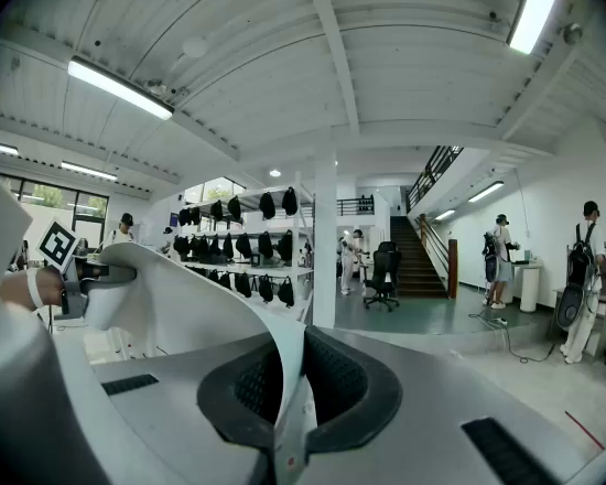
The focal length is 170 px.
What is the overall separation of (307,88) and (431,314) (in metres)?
3.380

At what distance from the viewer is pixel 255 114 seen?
1728mm

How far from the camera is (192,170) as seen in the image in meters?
2.938

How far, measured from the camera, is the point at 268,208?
1.592 meters

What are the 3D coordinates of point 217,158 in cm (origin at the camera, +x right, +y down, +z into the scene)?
(-151.6, -148.7, 261.4)

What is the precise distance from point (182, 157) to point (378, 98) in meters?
3.161

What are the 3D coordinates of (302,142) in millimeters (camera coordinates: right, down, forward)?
(-17, -1356, 2079)

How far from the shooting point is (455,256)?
273.5cm

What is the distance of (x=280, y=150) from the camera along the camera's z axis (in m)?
2.199

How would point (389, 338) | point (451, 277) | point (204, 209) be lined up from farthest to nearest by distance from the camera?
point (451, 277) → point (204, 209) → point (389, 338)

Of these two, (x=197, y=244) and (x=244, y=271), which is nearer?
(x=244, y=271)

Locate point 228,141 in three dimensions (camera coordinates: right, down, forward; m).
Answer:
(-1.138, -1.528, 2.214)

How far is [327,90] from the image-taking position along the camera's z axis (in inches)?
54.28

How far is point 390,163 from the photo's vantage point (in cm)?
566.8

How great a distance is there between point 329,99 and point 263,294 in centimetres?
216.1

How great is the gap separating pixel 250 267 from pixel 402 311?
2393 mm

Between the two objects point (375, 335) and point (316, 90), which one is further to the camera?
point (375, 335)

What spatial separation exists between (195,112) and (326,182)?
186.3 cm

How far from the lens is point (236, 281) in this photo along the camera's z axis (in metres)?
1.613

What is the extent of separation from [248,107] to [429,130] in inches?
85.41

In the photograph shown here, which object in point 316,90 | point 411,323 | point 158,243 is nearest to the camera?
point 316,90

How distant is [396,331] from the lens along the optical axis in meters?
1.702

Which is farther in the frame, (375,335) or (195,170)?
(195,170)
